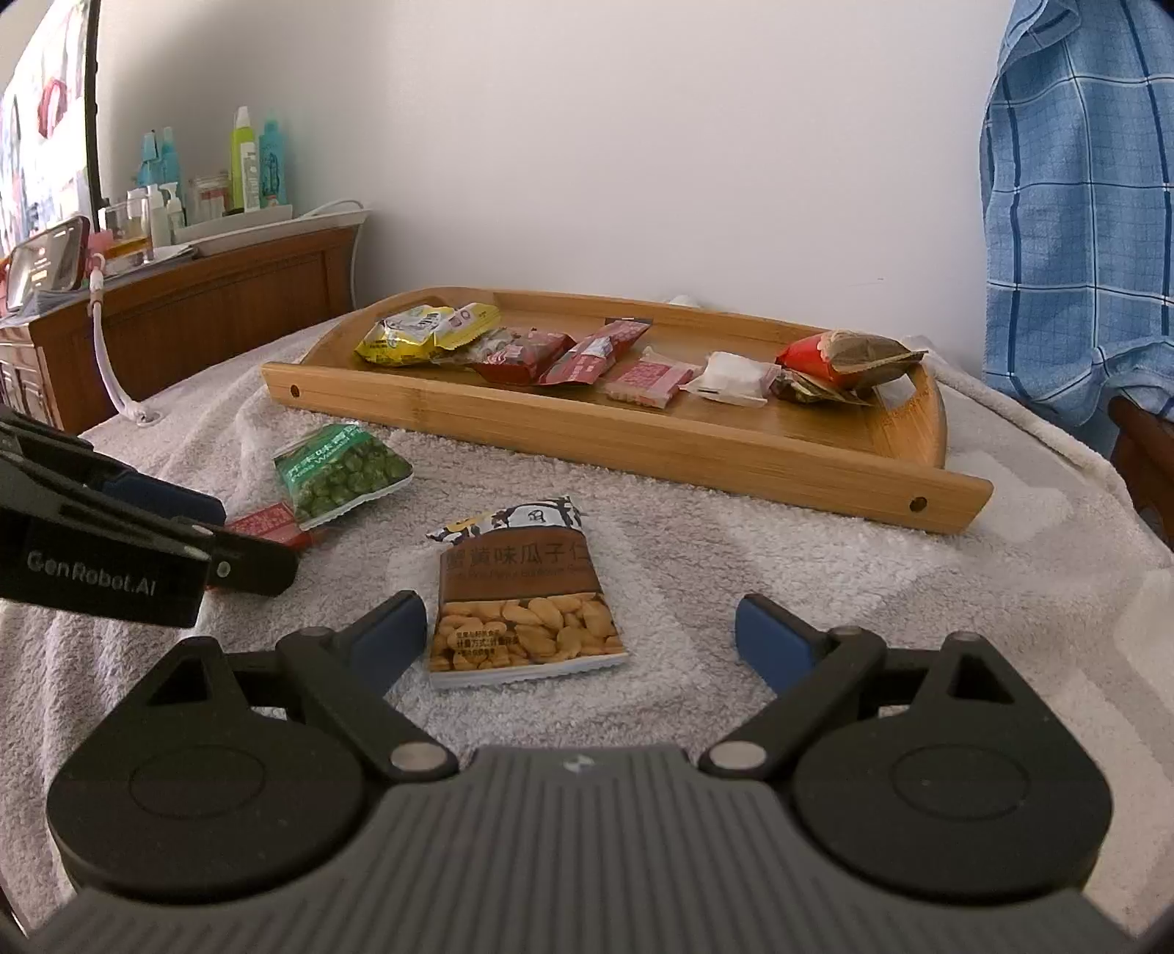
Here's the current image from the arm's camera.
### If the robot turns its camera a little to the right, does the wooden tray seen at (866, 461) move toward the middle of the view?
yes

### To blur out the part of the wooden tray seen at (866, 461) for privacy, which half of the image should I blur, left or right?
right

